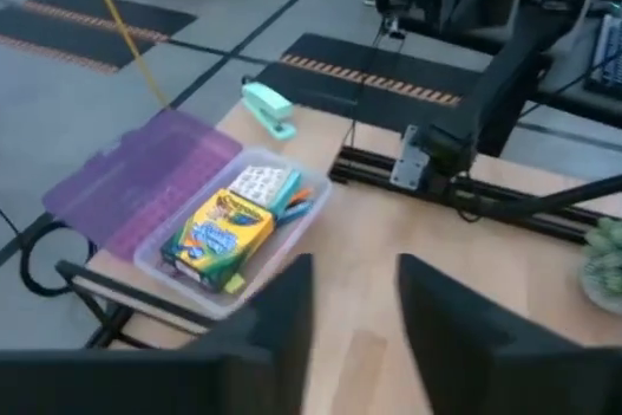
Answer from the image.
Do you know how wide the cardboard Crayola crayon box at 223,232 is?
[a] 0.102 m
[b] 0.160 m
[a]
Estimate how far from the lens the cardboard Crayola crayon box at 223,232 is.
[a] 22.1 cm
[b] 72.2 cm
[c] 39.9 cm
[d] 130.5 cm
[c]
